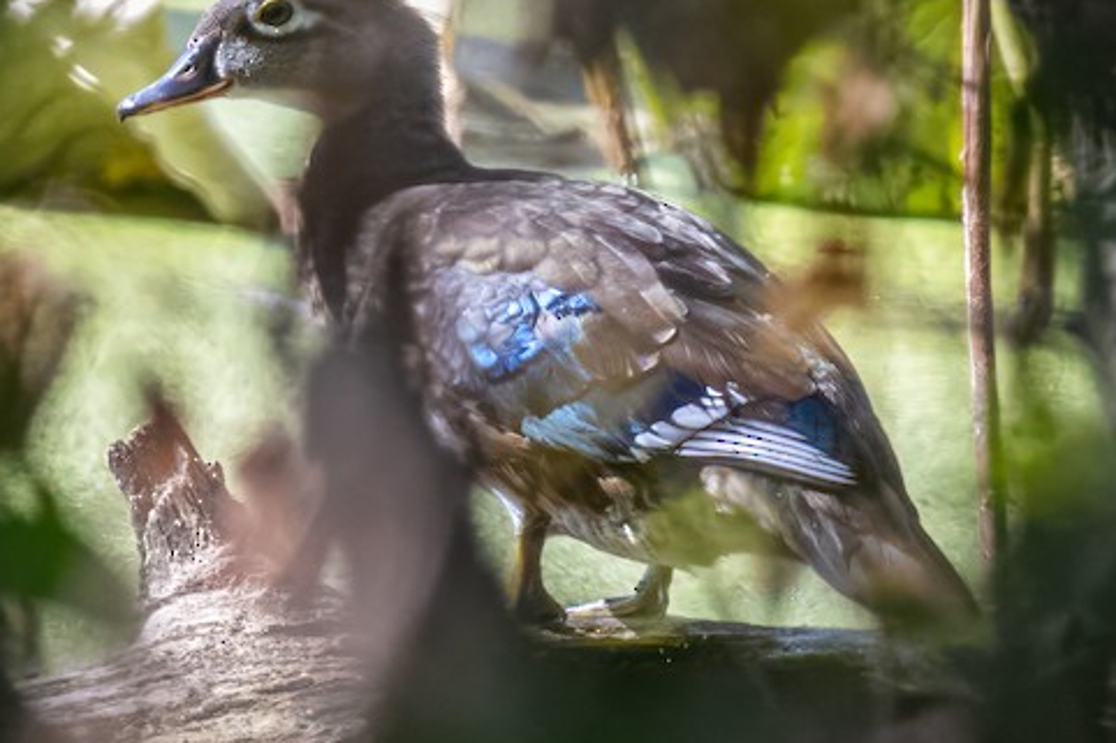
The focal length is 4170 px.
Q: Tell me the distance from the viewpoint to the wood duck. [m] Roughly is fine. Digits only.
A: 1.7
Q: Compute the depth of the spot at pixel (24, 545) in camera coordinates. [m] Roughly is fine. Digits only.
A: 1.0
